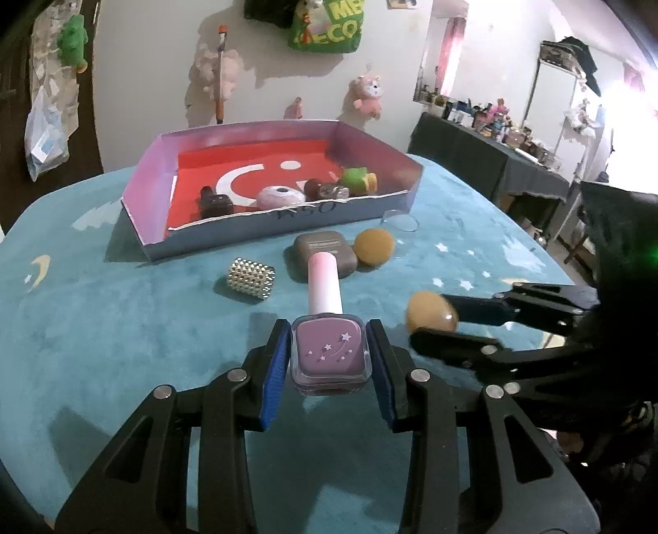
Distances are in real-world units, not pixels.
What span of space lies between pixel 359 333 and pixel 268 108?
1258 millimetres

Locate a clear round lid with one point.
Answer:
(399, 221)

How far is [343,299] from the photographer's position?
19.9cm

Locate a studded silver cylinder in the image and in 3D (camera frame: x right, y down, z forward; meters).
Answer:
[251,277], at (-0.054, 0.011, 0.178)

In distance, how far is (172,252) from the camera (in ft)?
0.648

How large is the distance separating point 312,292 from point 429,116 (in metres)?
1.548

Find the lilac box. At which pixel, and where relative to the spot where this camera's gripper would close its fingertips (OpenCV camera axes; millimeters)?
(354,210), offset (29, -89, 130)

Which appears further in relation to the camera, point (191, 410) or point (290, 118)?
point (290, 118)

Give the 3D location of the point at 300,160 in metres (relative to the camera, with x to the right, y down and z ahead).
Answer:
(-0.043, -0.169, 0.396)

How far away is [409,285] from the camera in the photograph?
22.0 centimetres

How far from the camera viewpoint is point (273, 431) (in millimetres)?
118

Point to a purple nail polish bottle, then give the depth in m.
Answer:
(329, 355), 0.102 m

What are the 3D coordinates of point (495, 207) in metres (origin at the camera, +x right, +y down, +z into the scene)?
(0.327, -0.106, 0.407)

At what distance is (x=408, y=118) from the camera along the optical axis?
51.66 inches

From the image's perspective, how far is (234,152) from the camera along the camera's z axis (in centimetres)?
35.7

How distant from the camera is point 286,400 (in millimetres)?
134

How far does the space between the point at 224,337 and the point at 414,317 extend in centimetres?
12.5

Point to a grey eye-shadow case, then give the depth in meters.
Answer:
(326, 241), 0.221 meters

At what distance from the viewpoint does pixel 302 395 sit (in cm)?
13.8

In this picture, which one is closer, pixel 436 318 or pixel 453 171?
pixel 436 318

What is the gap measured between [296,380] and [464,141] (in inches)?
53.91

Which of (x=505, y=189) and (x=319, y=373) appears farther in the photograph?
(x=505, y=189)

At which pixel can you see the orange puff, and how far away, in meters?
[430,316], 0.142 meters
